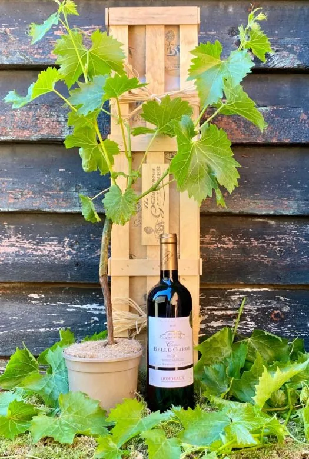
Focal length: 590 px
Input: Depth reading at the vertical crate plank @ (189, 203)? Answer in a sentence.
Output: The vertical crate plank @ (189, 203) sits about 1166 mm away.
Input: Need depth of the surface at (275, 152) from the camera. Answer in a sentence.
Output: Its depth is about 1290 mm.
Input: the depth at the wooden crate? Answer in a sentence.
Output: It's about 1164 mm away.
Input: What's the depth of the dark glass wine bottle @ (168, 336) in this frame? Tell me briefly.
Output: Depth: 991 mm.
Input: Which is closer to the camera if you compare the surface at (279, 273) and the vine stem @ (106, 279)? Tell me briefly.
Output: The vine stem @ (106, 279), I think.
